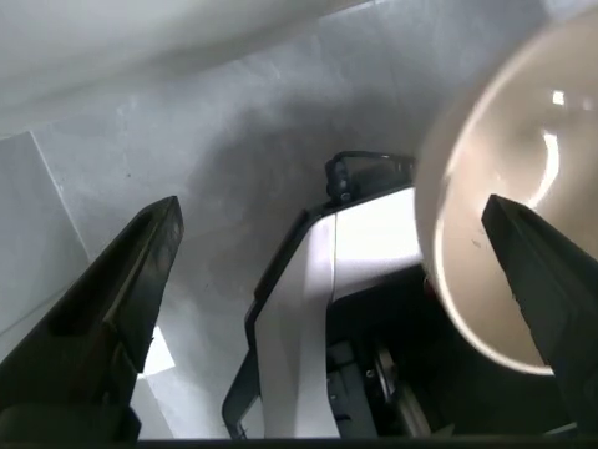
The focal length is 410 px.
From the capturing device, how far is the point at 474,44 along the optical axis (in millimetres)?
632

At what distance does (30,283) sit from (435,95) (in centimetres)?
64.2

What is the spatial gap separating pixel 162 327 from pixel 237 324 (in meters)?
0.128

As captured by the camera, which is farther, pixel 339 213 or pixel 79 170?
pixel 79 170

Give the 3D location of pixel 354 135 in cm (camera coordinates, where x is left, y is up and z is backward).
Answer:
(-8.9, 14.2, -65.4)

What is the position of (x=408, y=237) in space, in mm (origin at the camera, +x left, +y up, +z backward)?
(-122, -15, -452)

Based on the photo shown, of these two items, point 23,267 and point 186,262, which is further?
point 186,262

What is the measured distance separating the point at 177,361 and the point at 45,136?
16.71 inches

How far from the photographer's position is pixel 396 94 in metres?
0.642

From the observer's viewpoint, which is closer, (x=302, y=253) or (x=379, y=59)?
(x=302, y=253)

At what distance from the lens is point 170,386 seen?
2.416 feet

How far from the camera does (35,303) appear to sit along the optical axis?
52.2 cm

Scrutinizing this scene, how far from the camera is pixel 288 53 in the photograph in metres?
0.597

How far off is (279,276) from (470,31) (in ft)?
1.592

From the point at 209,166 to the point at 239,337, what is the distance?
12.00 inches

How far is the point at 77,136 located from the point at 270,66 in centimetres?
30.0

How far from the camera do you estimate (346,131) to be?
651 mm

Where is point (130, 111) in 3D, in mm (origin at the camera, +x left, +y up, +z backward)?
(245, 164, -597)

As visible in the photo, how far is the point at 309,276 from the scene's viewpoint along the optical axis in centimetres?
45.0

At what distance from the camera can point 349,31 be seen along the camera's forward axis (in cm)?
59.5

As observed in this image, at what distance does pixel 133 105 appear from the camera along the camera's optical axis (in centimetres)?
59.3
